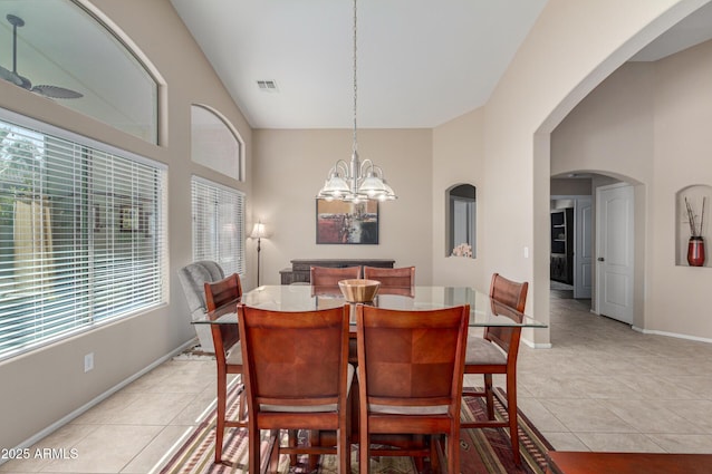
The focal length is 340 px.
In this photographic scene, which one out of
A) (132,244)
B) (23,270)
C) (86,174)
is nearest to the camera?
(23,270)

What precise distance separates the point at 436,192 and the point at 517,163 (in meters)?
1.94

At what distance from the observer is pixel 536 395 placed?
8.83ft

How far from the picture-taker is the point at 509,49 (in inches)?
162

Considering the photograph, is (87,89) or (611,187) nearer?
(87,89)

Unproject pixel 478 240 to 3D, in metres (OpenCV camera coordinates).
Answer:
(2.00, 0.06, 5.48)

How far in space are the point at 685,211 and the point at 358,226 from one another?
4.54 meters

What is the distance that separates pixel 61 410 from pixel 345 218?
14.9 ft

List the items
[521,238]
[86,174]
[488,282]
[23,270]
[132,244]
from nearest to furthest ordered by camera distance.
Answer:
[23,270] → [86,174] → [132,244] → [521,238] → [488,282]

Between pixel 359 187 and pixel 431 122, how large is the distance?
390cm

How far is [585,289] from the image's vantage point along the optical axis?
7036mm

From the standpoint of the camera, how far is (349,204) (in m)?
6.09

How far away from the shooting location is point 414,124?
19.5ft

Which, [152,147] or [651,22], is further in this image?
[152,147]

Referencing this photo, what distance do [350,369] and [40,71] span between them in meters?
2.73

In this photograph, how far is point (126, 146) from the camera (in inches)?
111

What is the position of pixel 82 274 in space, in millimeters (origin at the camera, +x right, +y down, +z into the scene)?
(-2003, 278, 2454)

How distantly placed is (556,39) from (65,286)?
15.6 feet

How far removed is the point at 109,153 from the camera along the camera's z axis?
2.70m

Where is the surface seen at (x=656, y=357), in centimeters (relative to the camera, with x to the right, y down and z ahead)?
(318, 128, 355)

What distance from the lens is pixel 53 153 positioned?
221 centimetres

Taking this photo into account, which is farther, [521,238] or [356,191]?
[521,238]

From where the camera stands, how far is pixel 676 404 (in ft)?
8.42
